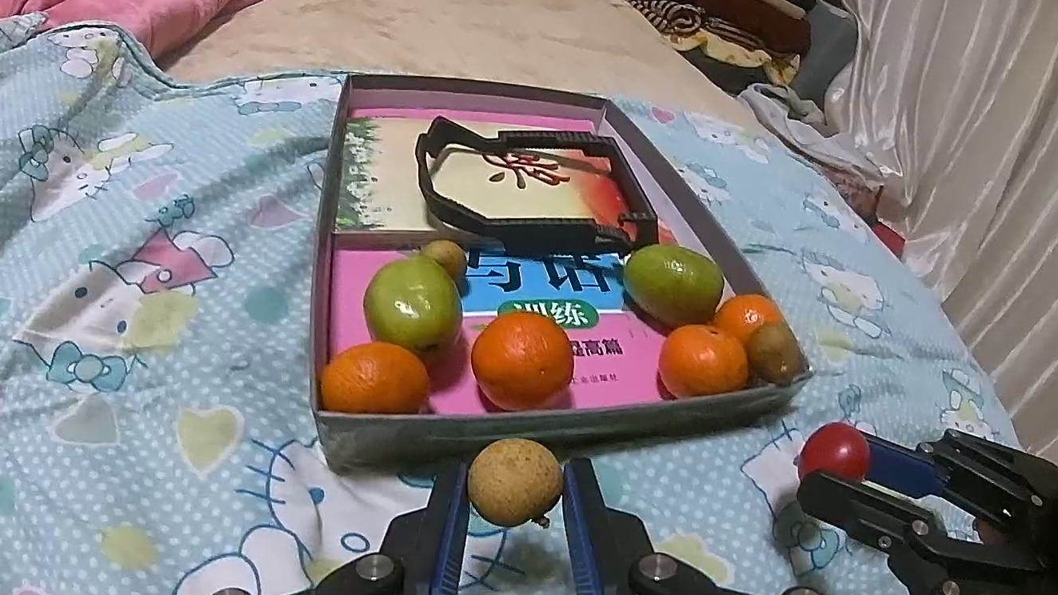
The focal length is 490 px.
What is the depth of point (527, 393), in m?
0.178
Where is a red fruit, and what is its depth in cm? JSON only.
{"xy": [836, 449], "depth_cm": 14.7}
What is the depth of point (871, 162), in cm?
111.9
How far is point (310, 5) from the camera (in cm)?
59.4
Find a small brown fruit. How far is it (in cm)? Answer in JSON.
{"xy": [774, 354], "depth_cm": 19.2}
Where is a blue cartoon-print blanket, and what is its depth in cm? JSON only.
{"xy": [148, 181], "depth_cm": 23.3}
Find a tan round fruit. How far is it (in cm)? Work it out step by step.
Pixel: (517, 477)
Edge pixels: (515, 439), (515, 525)
Span in pixels = 525 - 439 = 86 px
Actual span: about 2.1 cm
Depth = focal length * actual span / span in pixels = 490 * 2.1 / 86 = 12.0 cm
